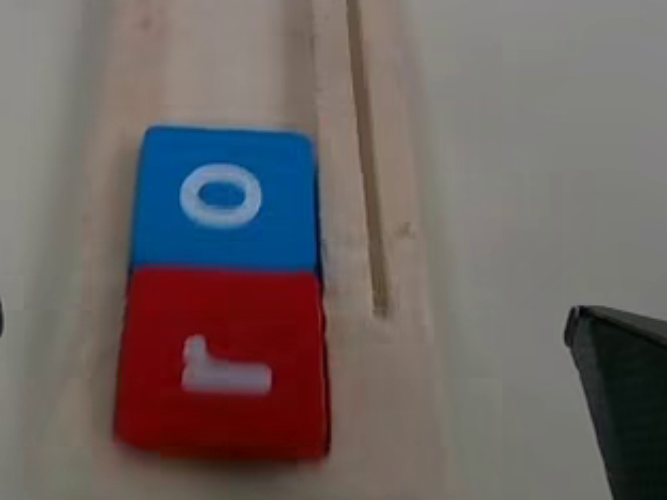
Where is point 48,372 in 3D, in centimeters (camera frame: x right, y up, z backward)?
(-4.8, -2.1, -13.6)

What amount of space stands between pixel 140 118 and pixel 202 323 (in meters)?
0.061

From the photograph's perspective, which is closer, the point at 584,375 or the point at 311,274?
the point at 584,375

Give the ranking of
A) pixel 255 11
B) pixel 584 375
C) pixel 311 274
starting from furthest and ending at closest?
pixel 255 11
pixel 311 274
pixel 584 375

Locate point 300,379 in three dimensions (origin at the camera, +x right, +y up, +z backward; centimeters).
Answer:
(-0.5, -2.0, -13.0)

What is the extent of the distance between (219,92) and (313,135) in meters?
0.023

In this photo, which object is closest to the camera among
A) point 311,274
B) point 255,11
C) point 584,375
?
point 584,375

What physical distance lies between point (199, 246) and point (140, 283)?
13mm

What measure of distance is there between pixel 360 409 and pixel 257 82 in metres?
0.080

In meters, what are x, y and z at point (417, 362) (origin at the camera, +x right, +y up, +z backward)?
(0.014, -0.019, -0.146)

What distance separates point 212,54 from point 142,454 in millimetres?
96

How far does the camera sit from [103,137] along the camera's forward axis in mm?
171

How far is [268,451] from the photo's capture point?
0.125 meters

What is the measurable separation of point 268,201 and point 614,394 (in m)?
0.073

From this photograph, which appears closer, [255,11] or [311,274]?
[311,274]

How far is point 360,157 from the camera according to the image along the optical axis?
0.570ft

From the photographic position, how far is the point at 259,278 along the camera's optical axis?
5.51 inches

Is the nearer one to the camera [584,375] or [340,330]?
[584,375]

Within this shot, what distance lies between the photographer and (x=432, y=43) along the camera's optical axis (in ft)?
0.643

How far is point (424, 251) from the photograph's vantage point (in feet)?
0.528

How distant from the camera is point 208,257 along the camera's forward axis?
5.55 inches

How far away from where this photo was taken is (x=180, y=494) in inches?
4.91

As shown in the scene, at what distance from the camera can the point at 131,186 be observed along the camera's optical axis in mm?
164
